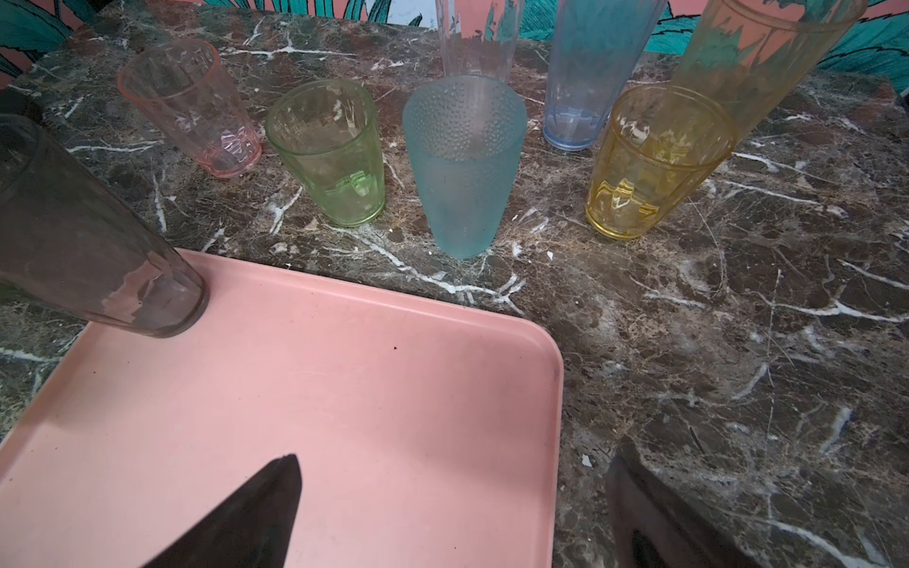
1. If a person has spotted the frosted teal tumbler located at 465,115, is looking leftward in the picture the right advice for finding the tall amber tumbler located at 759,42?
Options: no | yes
no
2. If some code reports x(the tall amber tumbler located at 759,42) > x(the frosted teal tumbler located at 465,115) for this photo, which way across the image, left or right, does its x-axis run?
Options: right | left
right
